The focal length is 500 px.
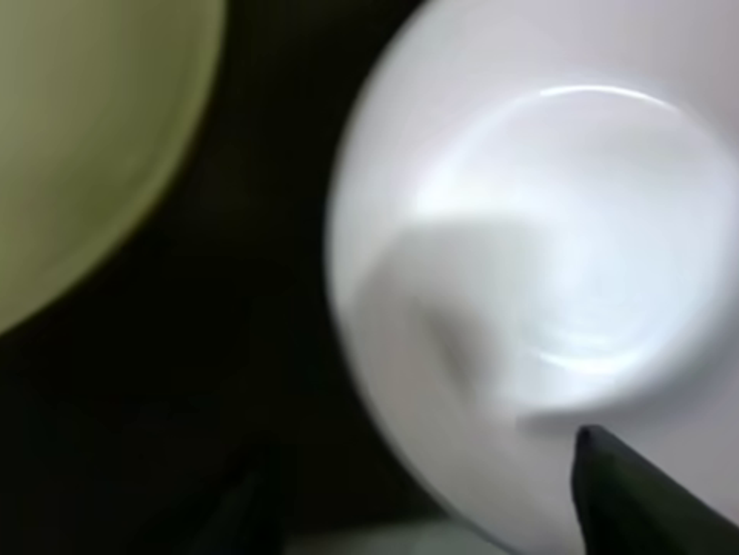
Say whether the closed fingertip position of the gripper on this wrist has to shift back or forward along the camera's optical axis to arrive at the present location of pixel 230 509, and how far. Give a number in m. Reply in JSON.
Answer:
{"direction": "back", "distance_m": 0.020}

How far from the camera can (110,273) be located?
0.136 m

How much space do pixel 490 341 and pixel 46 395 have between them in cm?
11.2

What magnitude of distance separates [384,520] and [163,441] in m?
0.059

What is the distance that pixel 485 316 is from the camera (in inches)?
4.81

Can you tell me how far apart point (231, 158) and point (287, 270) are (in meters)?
0.034

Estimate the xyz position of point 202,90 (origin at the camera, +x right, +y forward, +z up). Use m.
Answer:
(-0.045, 0.140, 0.051)

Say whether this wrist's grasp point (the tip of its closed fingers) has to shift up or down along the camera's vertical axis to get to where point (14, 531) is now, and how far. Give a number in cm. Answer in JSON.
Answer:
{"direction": "down", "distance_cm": 2.8}

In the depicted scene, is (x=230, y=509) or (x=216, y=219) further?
(x=216, y=219)

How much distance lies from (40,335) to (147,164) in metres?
0.051

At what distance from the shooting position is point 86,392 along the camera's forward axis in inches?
5.25

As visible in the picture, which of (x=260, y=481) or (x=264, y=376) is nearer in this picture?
(x=260, y=481)

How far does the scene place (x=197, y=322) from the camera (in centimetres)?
13.5

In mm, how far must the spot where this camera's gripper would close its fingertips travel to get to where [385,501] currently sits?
41

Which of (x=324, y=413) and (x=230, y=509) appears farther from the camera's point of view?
(x=324, y=413)

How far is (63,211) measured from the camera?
138 mm

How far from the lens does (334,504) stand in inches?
5.05

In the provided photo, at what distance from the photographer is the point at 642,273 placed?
0.414 feet

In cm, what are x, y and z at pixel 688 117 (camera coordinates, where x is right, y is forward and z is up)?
(8.3, 12.2, 4.2)

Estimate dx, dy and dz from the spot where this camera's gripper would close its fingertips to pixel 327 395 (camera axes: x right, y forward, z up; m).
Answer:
(-0.020, 0.037, 0.003)

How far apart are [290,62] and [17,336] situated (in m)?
0.100

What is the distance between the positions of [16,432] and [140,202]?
0.065 meters

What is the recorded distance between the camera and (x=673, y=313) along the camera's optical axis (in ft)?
0.410

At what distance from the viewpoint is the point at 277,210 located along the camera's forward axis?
0.450ft

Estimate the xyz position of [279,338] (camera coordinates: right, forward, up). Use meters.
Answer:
(-0.023, 0.133, -0.016)
